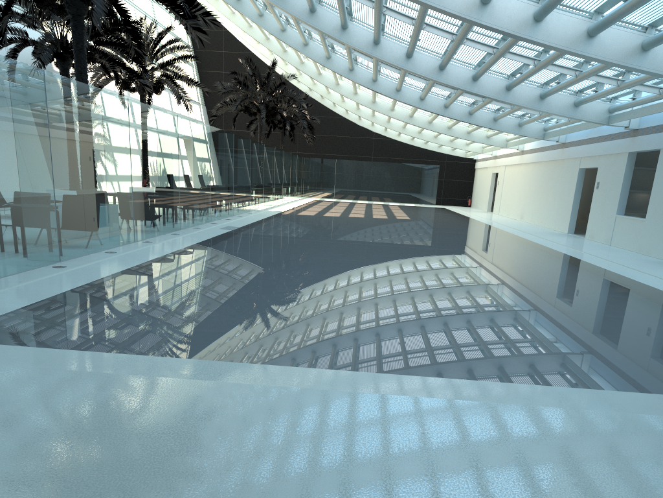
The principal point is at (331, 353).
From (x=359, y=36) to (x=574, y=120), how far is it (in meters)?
7.61

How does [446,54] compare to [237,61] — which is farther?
[237,61]

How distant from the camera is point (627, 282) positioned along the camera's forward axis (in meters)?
10.2

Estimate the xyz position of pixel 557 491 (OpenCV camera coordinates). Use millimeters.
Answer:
(1154, 699, 2886)

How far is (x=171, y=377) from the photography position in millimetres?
4181

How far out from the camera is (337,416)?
363 centimetres

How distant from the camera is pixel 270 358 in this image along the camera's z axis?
15.8ft

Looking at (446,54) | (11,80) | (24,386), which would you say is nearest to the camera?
(24,386)

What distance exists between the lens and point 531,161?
25667mm

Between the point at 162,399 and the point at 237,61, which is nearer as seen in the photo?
the point at 162,399

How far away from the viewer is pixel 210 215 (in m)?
16.6

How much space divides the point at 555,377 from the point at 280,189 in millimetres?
26418

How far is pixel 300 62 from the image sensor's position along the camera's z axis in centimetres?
2666

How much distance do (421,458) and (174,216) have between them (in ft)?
38.8

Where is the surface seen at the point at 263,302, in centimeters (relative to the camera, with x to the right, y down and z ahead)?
(-84, -63, 691)

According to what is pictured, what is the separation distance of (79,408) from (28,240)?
525 cm

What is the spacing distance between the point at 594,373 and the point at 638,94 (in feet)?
40.6

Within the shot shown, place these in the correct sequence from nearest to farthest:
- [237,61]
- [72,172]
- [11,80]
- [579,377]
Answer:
[579,377], [11,80], [72,172], [237,61]

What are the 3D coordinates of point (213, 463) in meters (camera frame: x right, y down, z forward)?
(-0.62, 0.57, 2.95)

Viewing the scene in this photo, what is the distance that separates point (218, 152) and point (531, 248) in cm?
948

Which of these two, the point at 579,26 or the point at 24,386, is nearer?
the point at 24,386

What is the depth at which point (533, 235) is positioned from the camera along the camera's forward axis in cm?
1895

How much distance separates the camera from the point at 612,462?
324 centimetres
